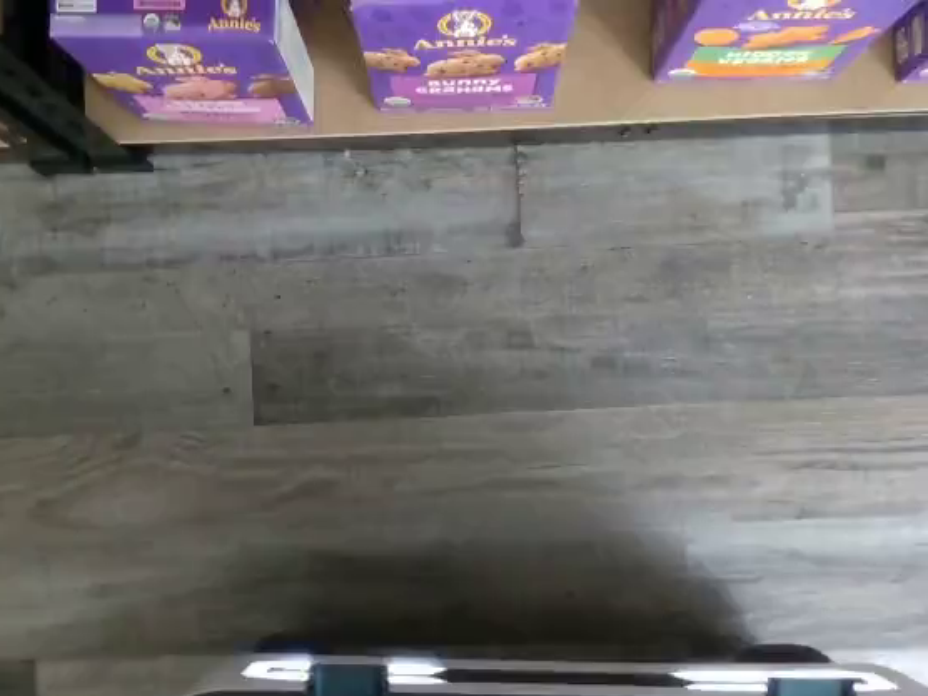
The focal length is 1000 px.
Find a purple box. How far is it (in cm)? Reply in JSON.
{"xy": [177, 59], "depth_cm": 65.2}
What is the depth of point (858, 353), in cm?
85.4
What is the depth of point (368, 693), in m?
0.523
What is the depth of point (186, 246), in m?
0.887
